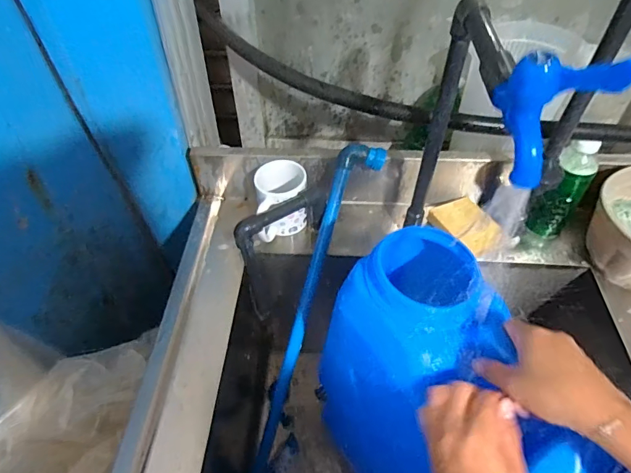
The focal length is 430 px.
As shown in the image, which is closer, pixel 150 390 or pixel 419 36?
pixel 150 390

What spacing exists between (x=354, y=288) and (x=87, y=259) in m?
0.457

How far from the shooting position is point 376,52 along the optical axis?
687mm

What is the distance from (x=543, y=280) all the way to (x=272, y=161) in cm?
45.7

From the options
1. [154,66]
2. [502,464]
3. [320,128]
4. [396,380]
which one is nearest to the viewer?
[502,464]

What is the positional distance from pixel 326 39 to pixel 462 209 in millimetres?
343

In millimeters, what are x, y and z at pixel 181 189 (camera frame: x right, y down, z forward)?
(-248, -88, 786)

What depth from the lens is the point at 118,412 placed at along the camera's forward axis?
563 millimetres

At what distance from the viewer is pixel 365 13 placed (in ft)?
2.117

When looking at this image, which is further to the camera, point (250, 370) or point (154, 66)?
point (250, 370)

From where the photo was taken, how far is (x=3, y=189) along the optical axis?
49.9cm

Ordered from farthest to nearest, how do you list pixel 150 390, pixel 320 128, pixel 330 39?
pixel 320 128
pixel 330 39
pixel 150 390

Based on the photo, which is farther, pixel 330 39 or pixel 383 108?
pixel 330 39

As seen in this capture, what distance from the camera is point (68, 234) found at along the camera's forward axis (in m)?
0.630

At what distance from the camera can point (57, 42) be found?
1.924 feet

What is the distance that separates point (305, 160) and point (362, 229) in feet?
0.471

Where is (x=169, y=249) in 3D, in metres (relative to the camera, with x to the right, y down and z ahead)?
(-0.302, 0.026, 0.877)

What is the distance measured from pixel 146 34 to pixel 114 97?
0.411 feet

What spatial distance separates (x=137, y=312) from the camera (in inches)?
33.35

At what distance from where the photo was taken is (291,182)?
666 millimetres

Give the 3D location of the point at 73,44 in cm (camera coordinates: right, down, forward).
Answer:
(-34.4, -27.3, 59.1)

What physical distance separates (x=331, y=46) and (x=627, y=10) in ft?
1.279

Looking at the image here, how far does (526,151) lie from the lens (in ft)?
1.001
